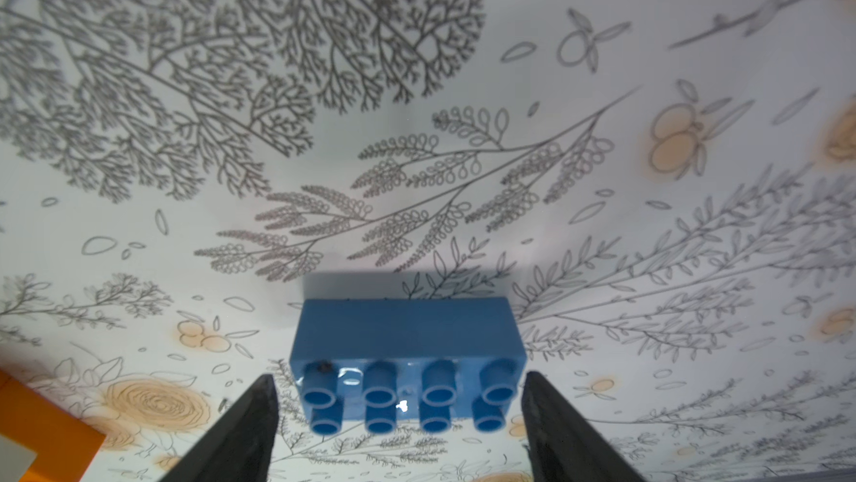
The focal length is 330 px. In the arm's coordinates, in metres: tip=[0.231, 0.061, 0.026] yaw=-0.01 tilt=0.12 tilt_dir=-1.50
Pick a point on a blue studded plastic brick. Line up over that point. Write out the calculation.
Blue studded plastic brick: pixel (389, 361)
Where the gripper would land: (397, 335)
Gap right in the image ≈ -0.003 m
Gap up in the image ≈ 0.019 m (measured in the arm's xy plane; from this camera angle, the point appears below the landing spot)
Image right, in the arm's axes = (cos(yaw), sin(yaw)) = (cos(-0.01), sin(-0.01)) = (1.000, -0.010)
Image up, in the arm's axes = (-sin(yaw), cos(yaw)) = (0.010, 1.000)
Move = gap right × image right + gap up × image up = -0.003 × (1.000, -0.010) + 0.019 × (0.010, 1.000) = (-0.003, 0.019) m
Goal = tip + move = (0.231, 0.061) + (-0.003, 0.019) = (0.228, 0.080) m
Length of the move = √((-0.003)² + 0.019²) = 0.019 m
Already lined up (within 0.02 m)? 0.019 < 0.02, so yes
